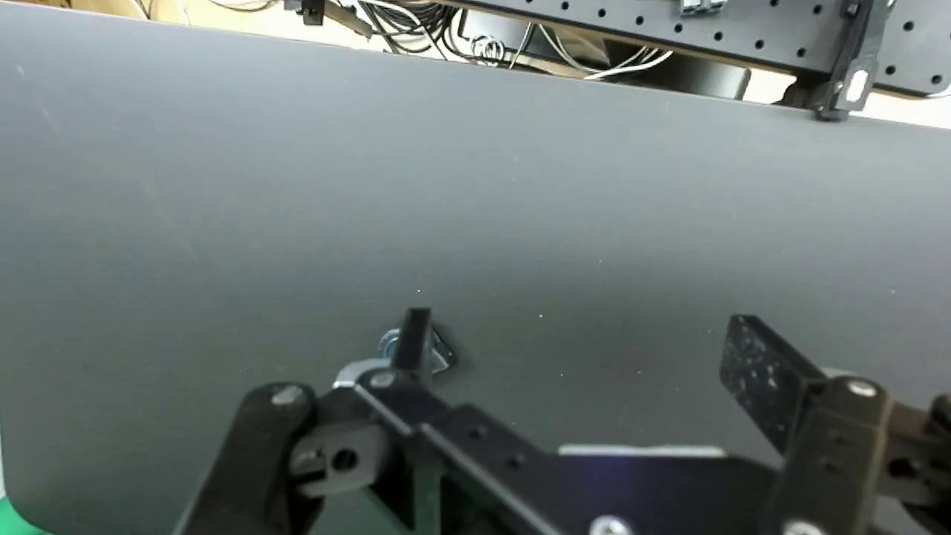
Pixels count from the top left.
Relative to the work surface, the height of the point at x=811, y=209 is 0.0 inches.
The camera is 19.1 inches above the work surface.
